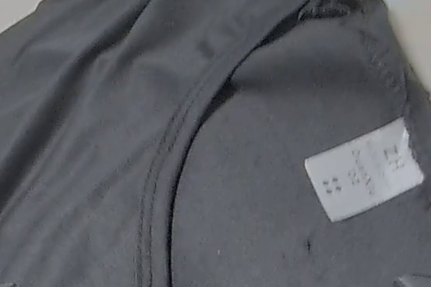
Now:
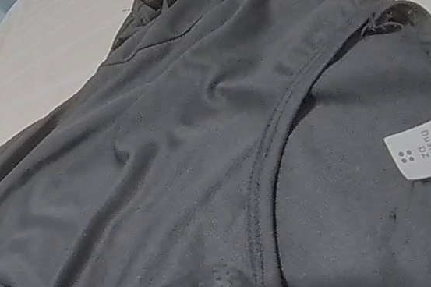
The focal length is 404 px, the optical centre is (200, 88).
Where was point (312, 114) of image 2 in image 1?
[229, 105]
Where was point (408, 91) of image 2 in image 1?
[342, 92]
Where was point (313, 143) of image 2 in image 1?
[227, 140]
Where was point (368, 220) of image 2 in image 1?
[278, 246]
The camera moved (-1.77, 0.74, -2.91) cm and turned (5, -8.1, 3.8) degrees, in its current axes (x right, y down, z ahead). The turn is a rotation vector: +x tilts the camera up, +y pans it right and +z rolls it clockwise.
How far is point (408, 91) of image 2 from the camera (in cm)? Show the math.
Same point in image 1: (342, 92)
Lens distortion: too large to triangulate
Depth by eye ≈ 15.2 cm
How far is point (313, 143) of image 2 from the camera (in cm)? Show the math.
Same point in image 1: (227, 140)
Lens distortion: small
Corrected for the turn = (227, 140) rotated by (-5, 8.1, -3.8) degrees = (291, 174)
Disparity in y = 174 − 143 = 31 px
Pixels from centre = 174 − 88 = 86 px
Depth = (focal length × move down − pixels from centre × move ahead) / disparity = (404 × 0.74 − 86 × (-2.91)) / 31 = (298.96 − (-250.26)) / 31 = 549.22 / 31 = 17.7 cm
